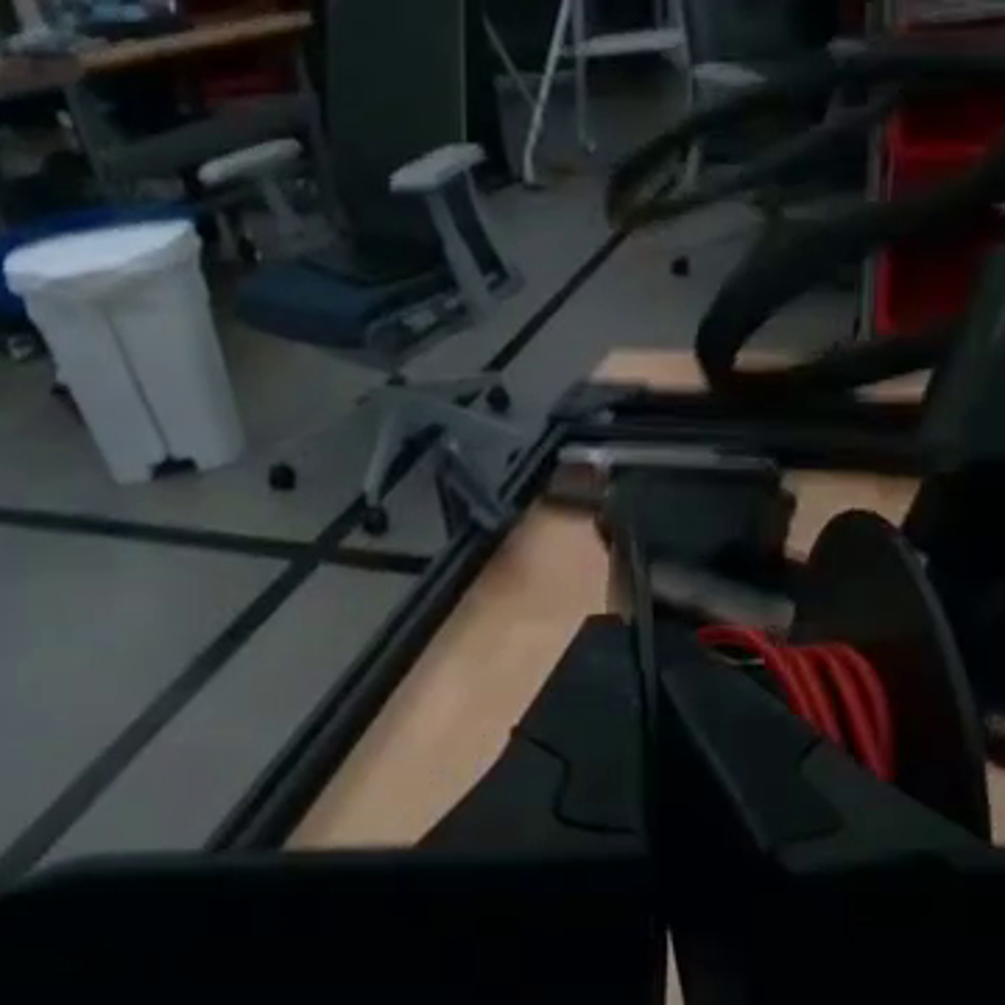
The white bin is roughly 0.4 m across.
